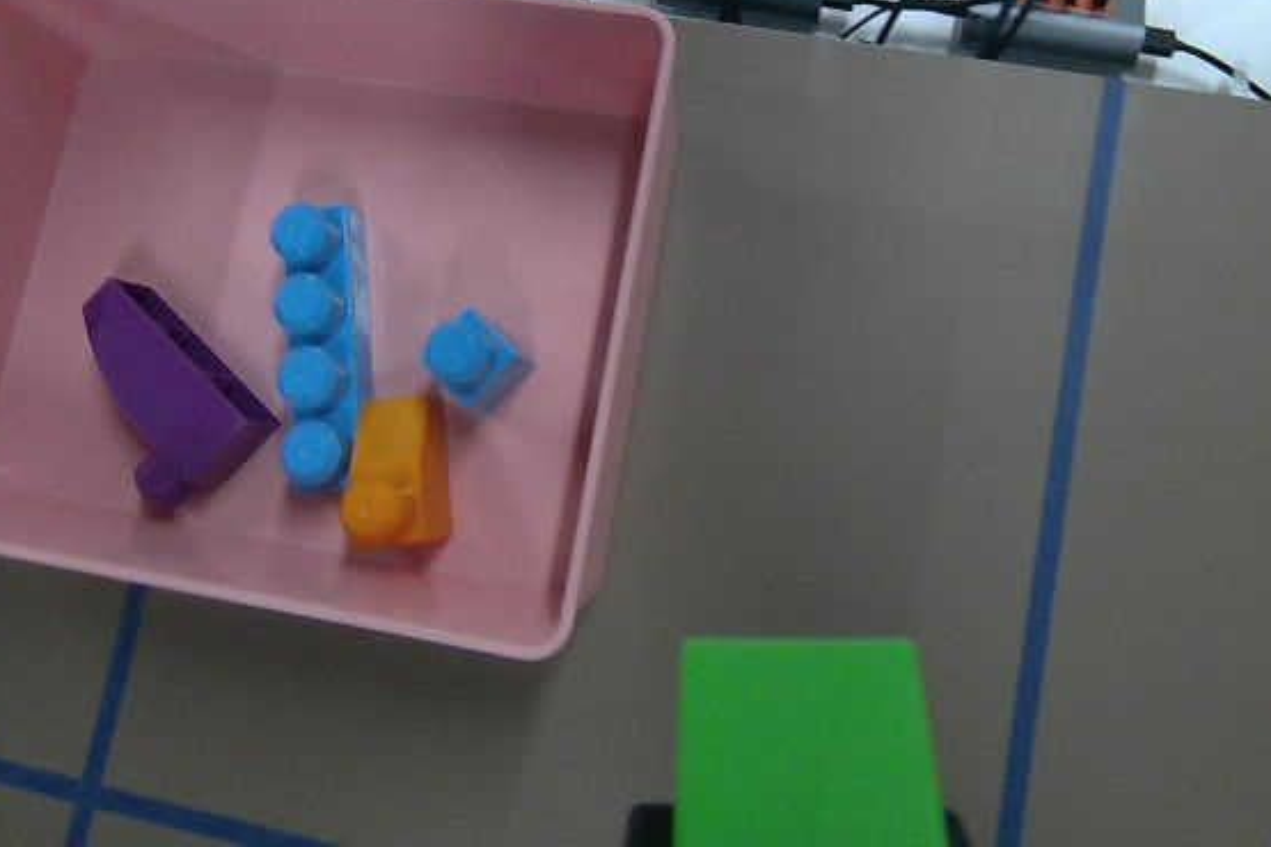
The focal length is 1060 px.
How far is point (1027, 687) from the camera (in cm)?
44.3
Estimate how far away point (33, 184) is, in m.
0.511
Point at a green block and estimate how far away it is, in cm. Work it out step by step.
Pixel: (804, 733)
Endpoints: (679, 742), (933, 742)
Apparent size = 933 - 679 = 254 px
True size ≈ 3.4 cm
Depth = focal length · true size / apparent size = 1060 · 3.4 / 254 = 14.2 cm
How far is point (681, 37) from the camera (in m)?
0.512
